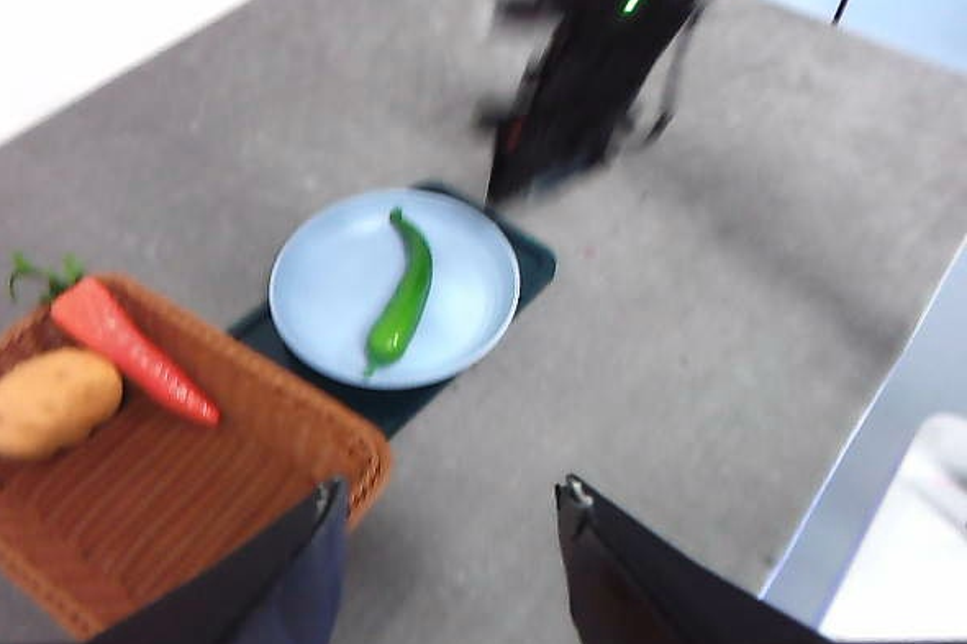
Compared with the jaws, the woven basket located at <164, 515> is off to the left.
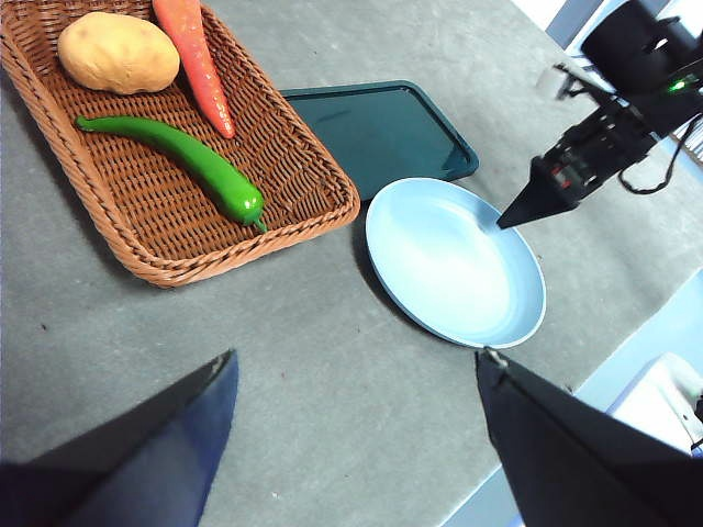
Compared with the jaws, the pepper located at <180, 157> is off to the left.
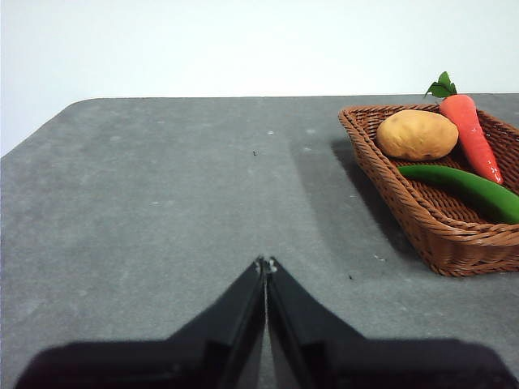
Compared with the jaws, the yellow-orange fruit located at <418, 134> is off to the right.
